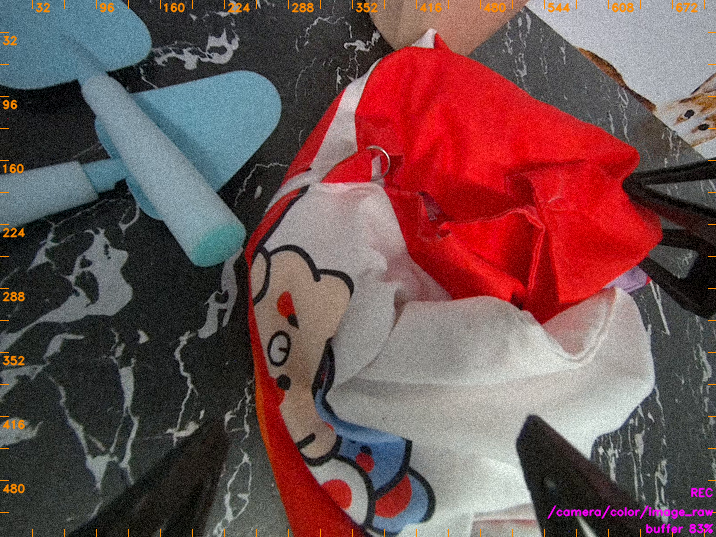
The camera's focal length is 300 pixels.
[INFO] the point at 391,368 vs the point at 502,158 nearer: the point at 391,368
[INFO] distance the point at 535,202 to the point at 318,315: 0.147 meters
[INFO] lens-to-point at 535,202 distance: 0.178 meters
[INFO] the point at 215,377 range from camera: 0.160 meters
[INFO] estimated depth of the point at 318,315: 0.133 meters
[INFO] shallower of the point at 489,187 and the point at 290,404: the point at 290,404
